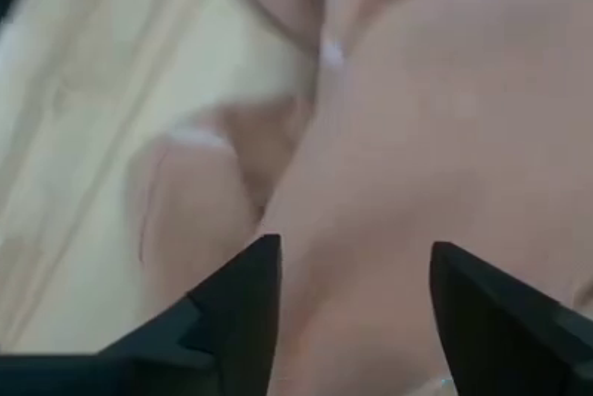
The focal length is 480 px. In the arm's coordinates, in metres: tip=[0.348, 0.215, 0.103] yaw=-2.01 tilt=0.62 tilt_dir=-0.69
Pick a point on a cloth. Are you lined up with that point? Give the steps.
Cloth: pixel (460, 128)
Where the gripper would land, going straight down: (314, 268)
Offset right in the picture ≈ 0.049 m
Offset up in the picture ≈ 0.048 m
Picture right, in the arm's axes = (cos(yaw), sin(yaw)) = (cos(-2.01), sin(-2.01)) = (-0.425, -0.905)
Picture up, in the arm's axes = (-sin(yaw), cos(yaw)) = (0.905, -0.425)
Move = offset right * picture right + offset up * picture up = 0.049 * (-0.425, -0.905) + 0.048 * (0.905, -0.425) = (0.023, -0.065) m
Target = tip + move = (0.348, 0.215) + (0.023, -0.065) = (0.371, 0.150) m
Distance to move = sqrt(0.023^2 + (-0.065)^2) = 0.069 m
Lined up (within 0.02 m)? 0.069 >= 0.02, so no
